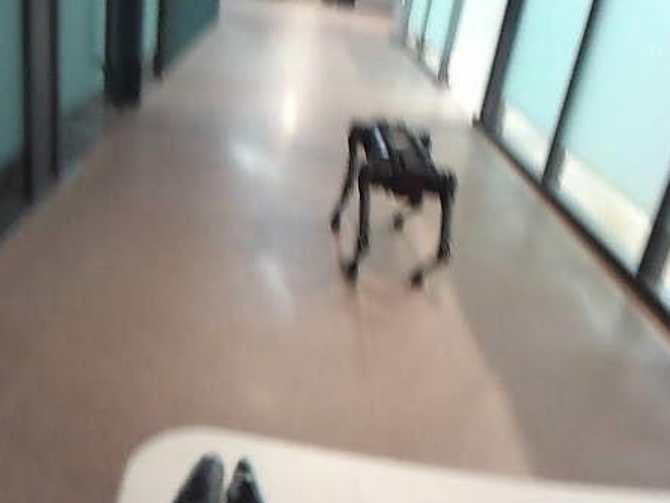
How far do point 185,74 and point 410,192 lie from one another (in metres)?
3.454

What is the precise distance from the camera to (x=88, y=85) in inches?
132.39

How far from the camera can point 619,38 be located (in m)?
3.269

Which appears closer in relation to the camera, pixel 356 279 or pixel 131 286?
pixel 131 286

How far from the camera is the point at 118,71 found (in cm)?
415.0

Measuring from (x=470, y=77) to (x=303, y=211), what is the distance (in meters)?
3.097

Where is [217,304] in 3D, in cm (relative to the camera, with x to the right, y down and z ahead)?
(-37.4, 17.0, 216.5)

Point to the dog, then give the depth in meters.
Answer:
(399, 173), 2.236 meters

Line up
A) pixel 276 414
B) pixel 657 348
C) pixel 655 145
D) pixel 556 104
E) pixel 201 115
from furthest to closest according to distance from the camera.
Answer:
pixel 201 115
pixel 556 104
pixel 655 145
pixel 657 348
pixel 276 414

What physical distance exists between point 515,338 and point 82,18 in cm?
242.6

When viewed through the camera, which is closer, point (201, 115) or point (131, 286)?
point (131, 286)

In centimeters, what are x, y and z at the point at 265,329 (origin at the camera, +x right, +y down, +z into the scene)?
(-21.0, 23.5, 207.7)

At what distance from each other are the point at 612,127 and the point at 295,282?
1.768 metres

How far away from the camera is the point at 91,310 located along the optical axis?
6.644 ft

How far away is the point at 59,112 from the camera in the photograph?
9.369ft

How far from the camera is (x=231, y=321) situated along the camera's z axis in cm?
208.1

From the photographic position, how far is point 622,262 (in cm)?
287.7

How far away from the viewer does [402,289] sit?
245.1 centimetres
